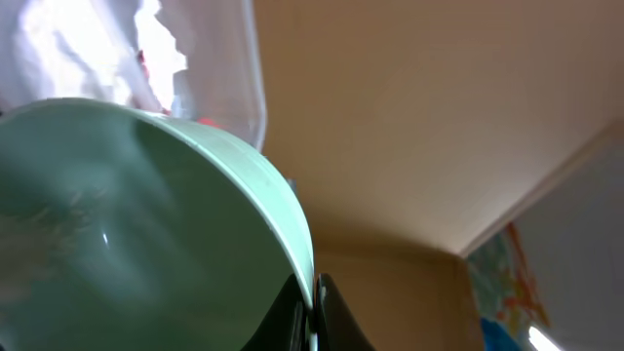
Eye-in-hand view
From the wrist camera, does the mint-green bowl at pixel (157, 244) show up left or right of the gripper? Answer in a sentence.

Relative to the gripper, the mint-green bowl is on the left.

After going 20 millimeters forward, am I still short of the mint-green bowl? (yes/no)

Yes.

